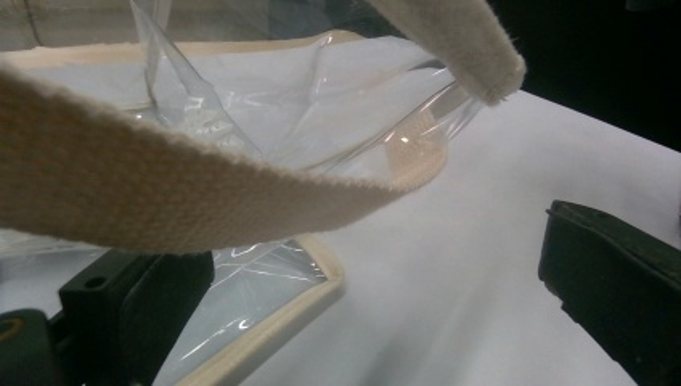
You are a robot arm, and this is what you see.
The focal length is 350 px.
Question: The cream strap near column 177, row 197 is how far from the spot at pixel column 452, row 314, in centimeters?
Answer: About 18.6 cm, straight-line.

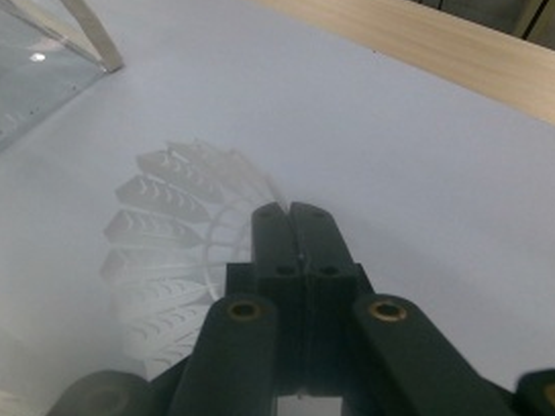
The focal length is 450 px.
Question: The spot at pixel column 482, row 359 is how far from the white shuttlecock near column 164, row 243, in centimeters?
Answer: About 12.4 cm, straight-line.

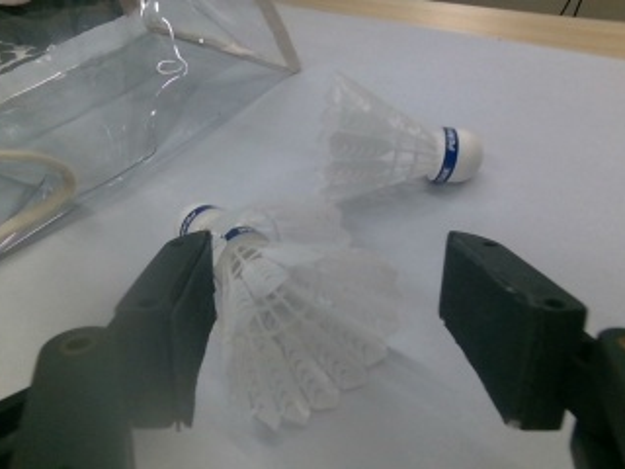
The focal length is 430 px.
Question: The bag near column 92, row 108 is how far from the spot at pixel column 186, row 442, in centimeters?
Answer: About 27.5 cm, straight-line.

